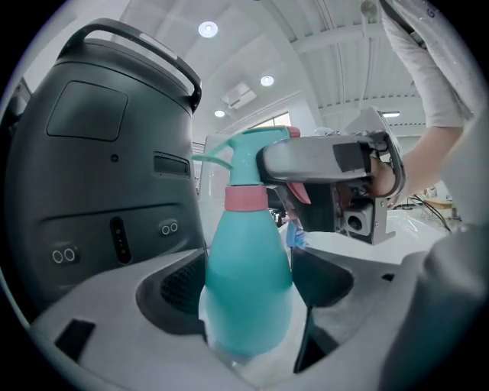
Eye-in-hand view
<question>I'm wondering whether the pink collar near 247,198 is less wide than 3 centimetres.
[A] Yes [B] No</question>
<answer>[A] Yes</answer>
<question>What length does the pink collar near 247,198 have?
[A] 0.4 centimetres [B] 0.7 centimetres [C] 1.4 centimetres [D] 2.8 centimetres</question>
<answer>[D] 2.8 centimetres</answer>
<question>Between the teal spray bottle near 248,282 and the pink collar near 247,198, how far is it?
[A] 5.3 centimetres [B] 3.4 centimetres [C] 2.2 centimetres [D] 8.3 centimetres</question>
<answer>[A] 5.3 centimetres</answer>
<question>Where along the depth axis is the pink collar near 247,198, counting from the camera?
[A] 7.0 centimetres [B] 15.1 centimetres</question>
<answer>[A] 7.0 centimetres</answer>
